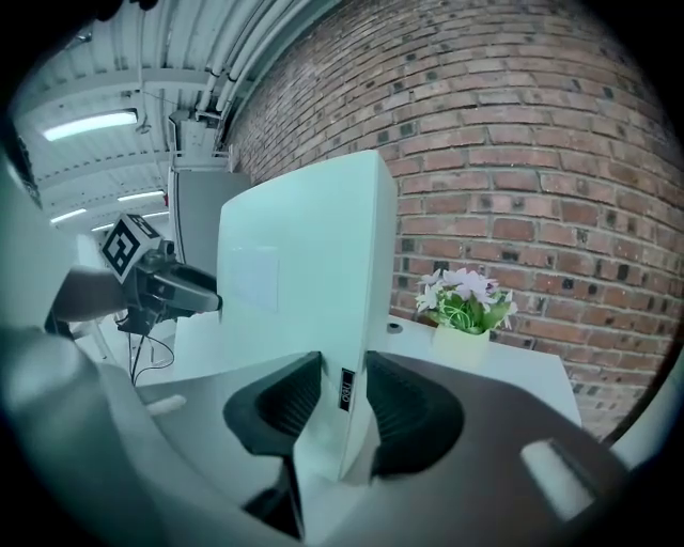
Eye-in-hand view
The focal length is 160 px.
the small dark tag at (x=345, y=390) distance from viewpoint - 10.1 cm
pixel (x=257, y=258) z distance from camera - 13.3 cm
pixel (x=342, y=323) to the small dark tag at (x=345, y=390) straight line - 5.2 cm
camera proximity pixel (x=398, y=399) vs pixel (x=354, y=162) - Pixel (x=398, y=399)
pixel (x=325, y=372) depth (from camera) - 10.7 cm
front-most of pixel (x=342, y=323), pixel (x=468, y=193) - Pixel (x=342, y=323)
pixel (x=354, y=199) depth - 9.9 cm
